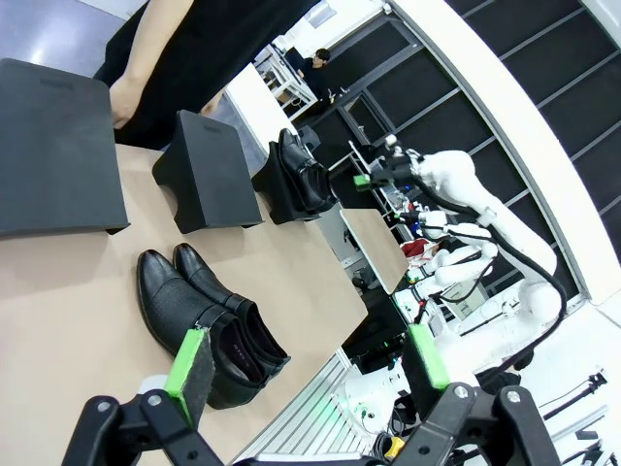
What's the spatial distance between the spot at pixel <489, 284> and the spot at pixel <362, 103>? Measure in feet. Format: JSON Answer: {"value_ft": 9.3}
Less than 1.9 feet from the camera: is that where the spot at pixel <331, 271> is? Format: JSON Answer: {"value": false}
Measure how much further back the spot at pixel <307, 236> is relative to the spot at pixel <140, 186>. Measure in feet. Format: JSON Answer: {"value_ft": 1.8}
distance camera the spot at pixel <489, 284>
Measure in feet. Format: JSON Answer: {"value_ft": 12.6}
